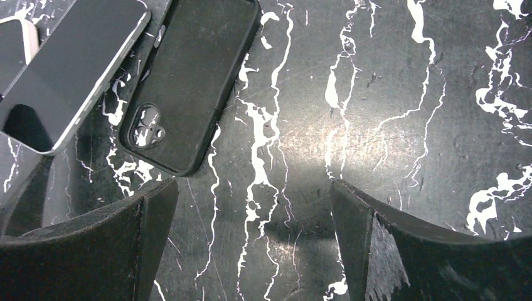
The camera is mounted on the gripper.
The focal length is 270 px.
Operator: What's the left-right separation from the fingertips to the cased phone at 54,91? Tell me briefly.
Robot: Something like 16.1 cm to the left.
Operator: how far is the black phone case at 183,91 off the gripper centerline, left or right? Tell me briefly.
Robot: Approximately 5.7 cm to the left.
Operator: How far forward along the gripper's axis does the black phone case at 183,91 sit relative to the gripper's fingertips? Tell me briefly.
Robot: Roughly 9.6 cm ahead of the tips.
